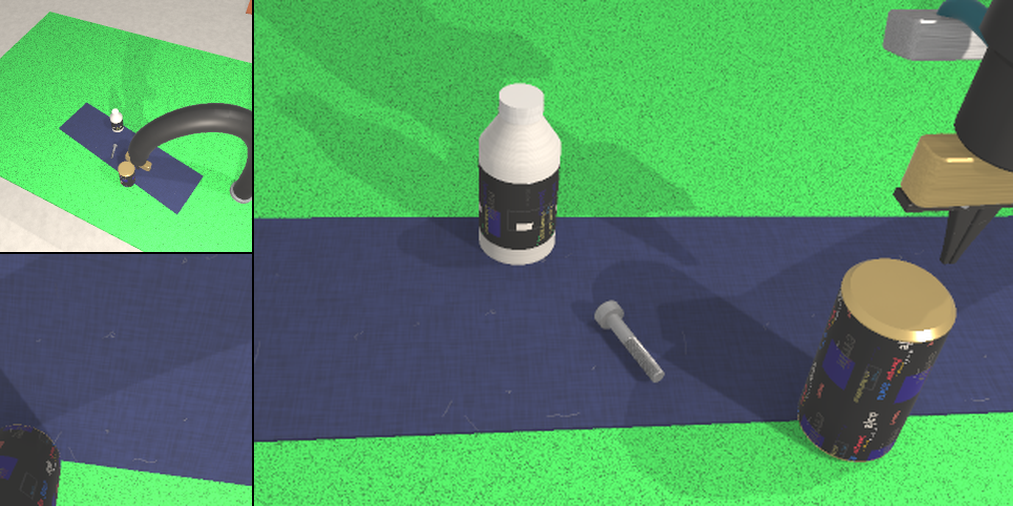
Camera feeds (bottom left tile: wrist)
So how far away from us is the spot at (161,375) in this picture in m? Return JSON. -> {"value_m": 0.222}
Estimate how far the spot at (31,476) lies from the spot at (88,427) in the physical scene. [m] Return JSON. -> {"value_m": 0.082}
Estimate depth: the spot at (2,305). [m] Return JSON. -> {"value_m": 0.195}
